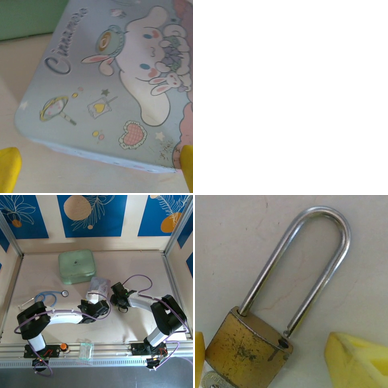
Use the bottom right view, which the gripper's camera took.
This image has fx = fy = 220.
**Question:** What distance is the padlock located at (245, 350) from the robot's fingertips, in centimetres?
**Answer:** About 1.1 cm

